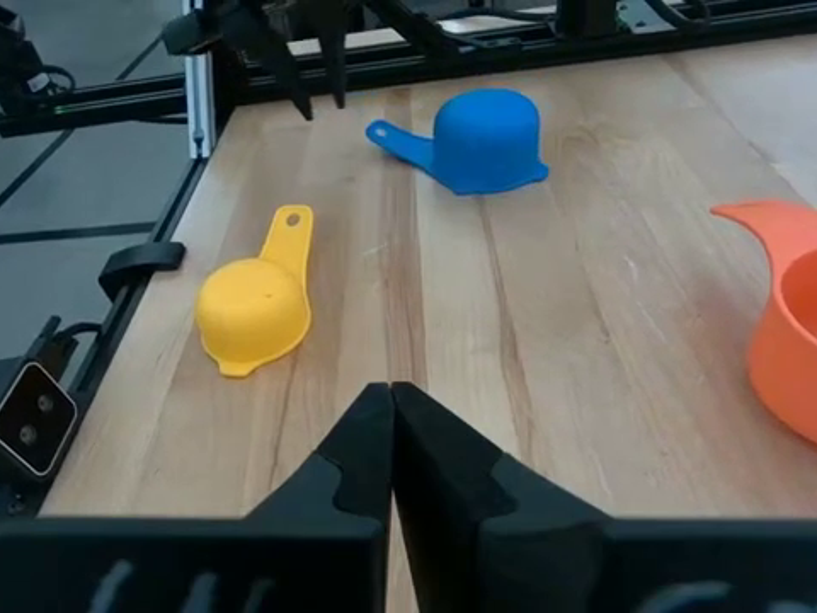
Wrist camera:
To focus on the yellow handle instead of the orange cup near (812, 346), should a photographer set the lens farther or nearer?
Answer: farther
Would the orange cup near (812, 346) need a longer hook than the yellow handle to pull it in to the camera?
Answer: no
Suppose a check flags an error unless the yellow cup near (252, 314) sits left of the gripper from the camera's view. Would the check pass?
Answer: yes
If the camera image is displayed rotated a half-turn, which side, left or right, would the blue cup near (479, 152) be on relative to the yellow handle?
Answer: left
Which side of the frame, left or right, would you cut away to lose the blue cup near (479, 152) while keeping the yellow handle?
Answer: right
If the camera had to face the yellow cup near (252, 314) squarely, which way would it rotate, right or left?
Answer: left
